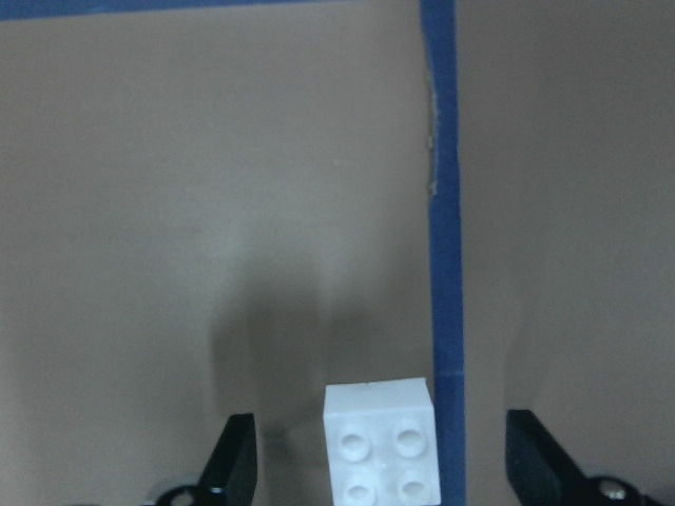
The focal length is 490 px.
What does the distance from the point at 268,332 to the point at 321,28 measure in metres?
0.093

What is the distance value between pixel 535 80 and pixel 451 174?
0.036 metres

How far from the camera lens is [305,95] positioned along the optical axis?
0.144 metres

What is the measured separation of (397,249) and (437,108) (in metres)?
0.044

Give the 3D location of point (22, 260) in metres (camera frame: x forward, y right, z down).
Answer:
(0.154, -0.100, 0.002)

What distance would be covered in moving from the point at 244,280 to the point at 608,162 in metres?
0.117

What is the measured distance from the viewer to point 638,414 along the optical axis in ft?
0.529

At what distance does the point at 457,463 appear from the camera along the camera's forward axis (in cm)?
16.5

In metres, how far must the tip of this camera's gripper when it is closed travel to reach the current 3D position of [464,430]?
0.029

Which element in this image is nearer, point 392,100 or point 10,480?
point 392,100

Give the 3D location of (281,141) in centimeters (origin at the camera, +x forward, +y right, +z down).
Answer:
(14.7, -1.8, -3.4)

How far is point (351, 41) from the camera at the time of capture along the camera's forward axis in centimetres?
14.1

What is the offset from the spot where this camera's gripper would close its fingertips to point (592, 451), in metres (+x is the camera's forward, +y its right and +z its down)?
(0.003, 0.072, 0.009)

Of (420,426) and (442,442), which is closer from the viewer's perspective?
(420,426)

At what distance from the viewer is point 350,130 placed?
0.146 metres

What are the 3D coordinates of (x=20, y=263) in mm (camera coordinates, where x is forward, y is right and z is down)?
(154, -101, 3)

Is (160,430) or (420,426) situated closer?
(420,426)

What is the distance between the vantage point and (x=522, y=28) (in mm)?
140

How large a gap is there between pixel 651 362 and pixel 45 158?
0.659 ft

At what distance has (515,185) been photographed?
0.486ft

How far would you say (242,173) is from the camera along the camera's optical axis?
148 millimetres

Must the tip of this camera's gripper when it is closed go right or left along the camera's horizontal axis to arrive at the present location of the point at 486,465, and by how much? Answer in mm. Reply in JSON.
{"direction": "right", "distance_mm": 37}

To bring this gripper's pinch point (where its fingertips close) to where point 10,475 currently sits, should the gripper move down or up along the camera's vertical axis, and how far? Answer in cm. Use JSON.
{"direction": "down", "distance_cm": 1.9}

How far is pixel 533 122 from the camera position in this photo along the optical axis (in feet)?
0.475

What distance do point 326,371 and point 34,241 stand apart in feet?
0.331
